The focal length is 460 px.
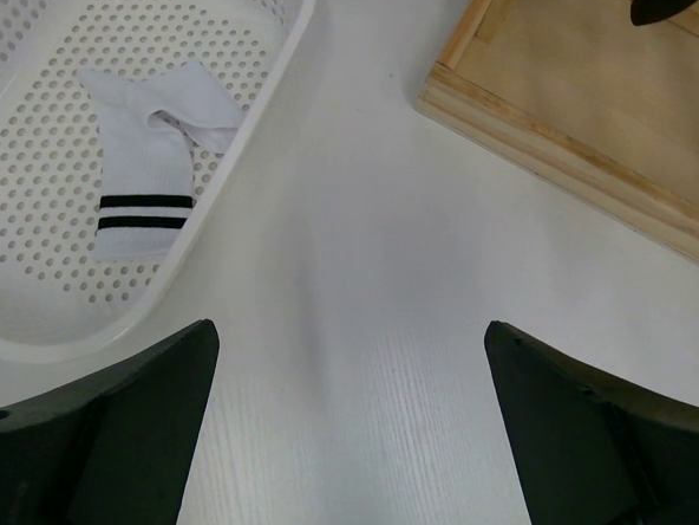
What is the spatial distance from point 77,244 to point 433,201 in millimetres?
293

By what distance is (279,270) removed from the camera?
378mm

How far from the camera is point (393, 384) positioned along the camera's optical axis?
0.366 meters

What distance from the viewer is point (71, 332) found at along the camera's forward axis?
343 millimetres

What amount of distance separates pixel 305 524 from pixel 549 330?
251 mm

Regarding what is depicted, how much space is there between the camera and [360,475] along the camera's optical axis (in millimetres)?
349

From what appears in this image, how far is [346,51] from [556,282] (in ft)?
0.921

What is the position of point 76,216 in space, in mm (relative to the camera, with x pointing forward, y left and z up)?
(369, 217, 36)

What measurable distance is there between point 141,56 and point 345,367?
1.037 ft

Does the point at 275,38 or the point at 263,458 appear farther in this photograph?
the point at 275,38

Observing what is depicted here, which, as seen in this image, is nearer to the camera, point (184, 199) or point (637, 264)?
point (184, 199)

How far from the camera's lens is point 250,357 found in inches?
14.21

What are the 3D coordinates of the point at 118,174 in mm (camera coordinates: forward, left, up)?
(372, 185, 70)

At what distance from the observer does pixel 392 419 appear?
1.182 ft

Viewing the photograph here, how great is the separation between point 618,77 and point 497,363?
0.427 meters

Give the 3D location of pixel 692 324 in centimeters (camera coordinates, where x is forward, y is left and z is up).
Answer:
(39.9, -30.8, -5.6)

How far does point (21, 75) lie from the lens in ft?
1.267

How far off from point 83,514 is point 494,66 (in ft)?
1.500

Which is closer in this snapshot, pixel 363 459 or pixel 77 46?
pixel 363 459

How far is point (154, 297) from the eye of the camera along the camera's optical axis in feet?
0.925

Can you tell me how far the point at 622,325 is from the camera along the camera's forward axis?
0.393 metres
